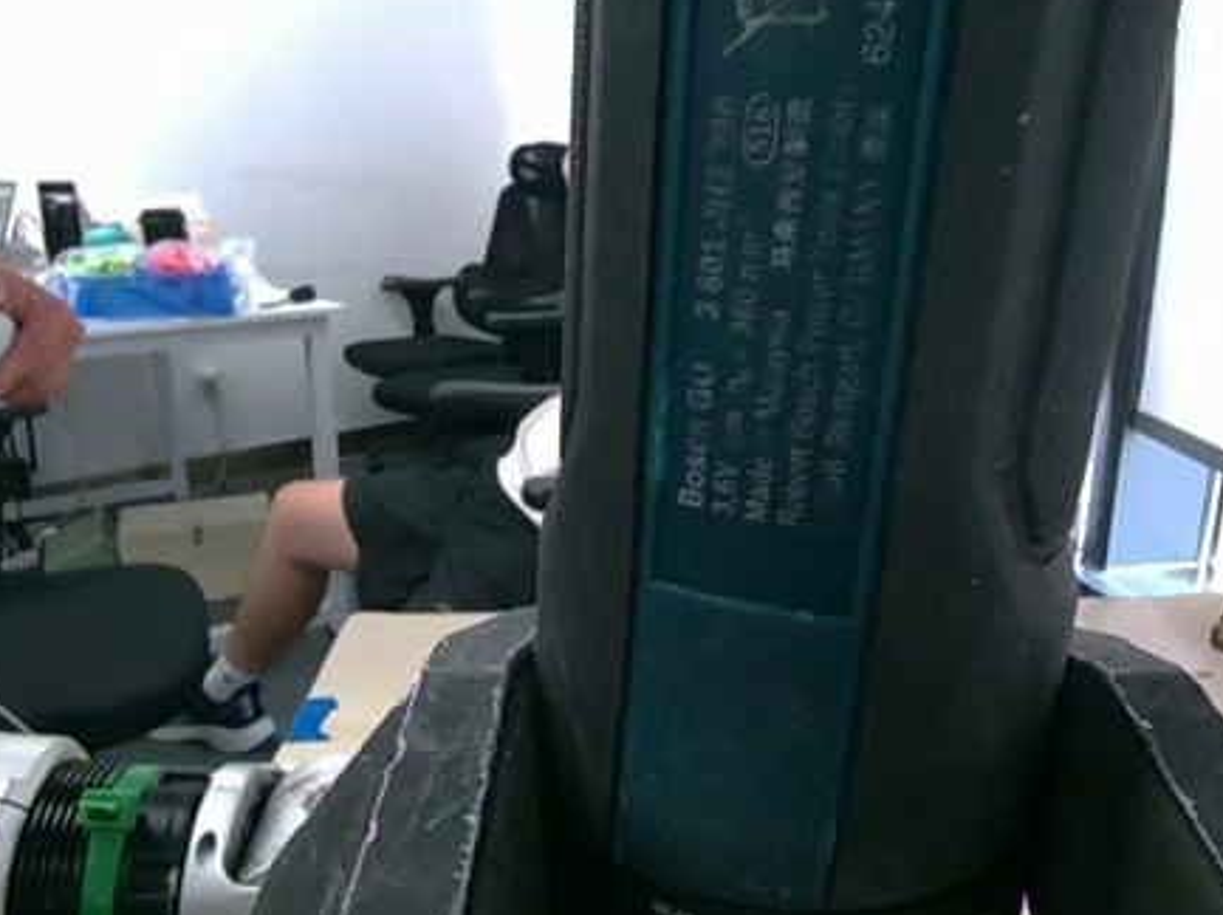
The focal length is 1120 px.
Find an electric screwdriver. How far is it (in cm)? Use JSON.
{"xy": [874, 72], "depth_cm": 5.7}
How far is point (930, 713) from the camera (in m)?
0.067
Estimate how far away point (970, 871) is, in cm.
7.5
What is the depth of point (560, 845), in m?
0.078
